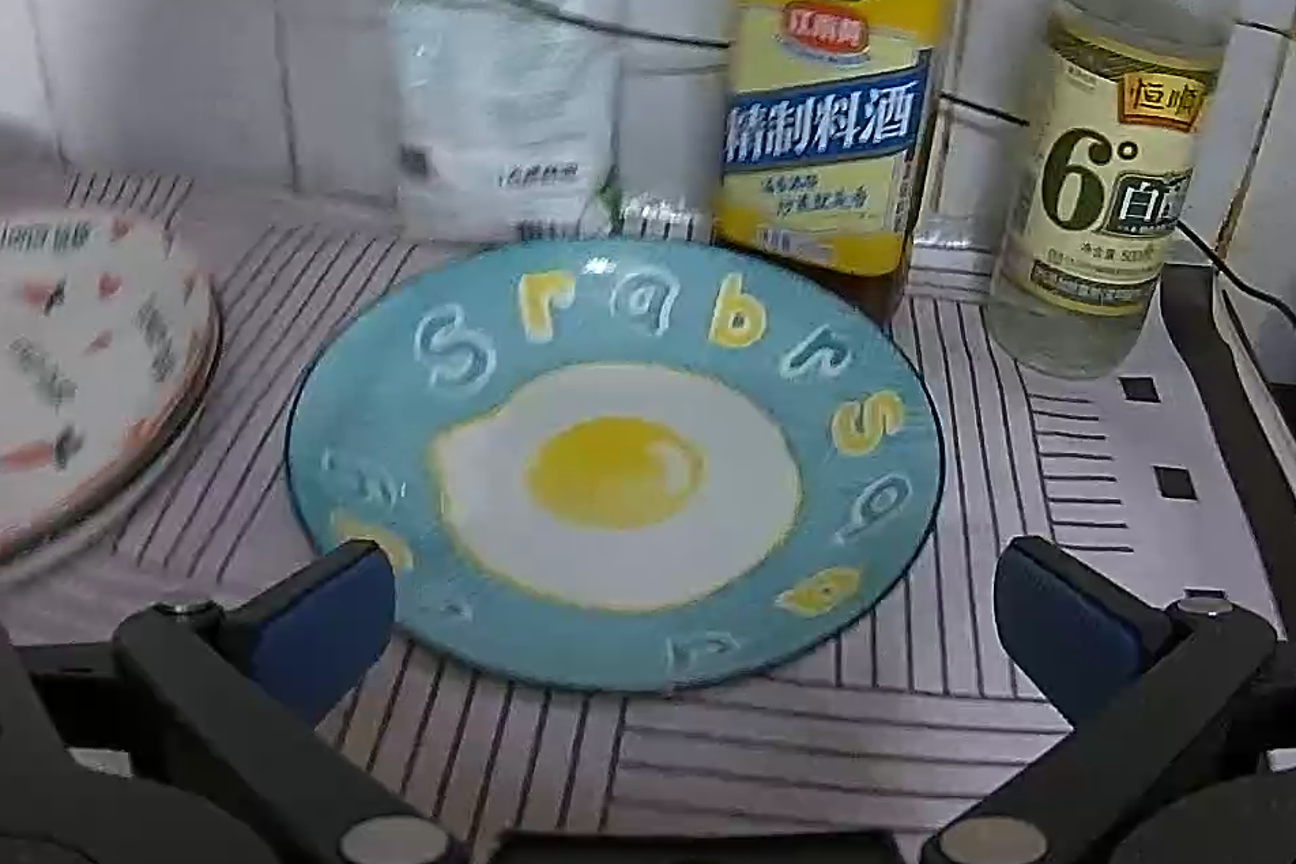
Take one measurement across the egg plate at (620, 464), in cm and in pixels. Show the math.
True size ≈ 18.9 cm
Opposite edges: (287, 451), (941, 477)
Size in the image = √((941 - 287)² + (477 - 451)²) = 655 px
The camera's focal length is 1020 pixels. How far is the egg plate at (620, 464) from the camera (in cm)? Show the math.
Depth = focal length × true size / size in the image = 1020 × 18.9 / 655 = 29.4 cm
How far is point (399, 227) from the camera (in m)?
0.44
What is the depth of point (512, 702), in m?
0.25
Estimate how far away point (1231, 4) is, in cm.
30.1
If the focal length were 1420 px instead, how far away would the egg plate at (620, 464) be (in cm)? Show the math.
Depth = focal length × true size / size in the image = 1420 × 18.9 / 655 = 41.0 cm
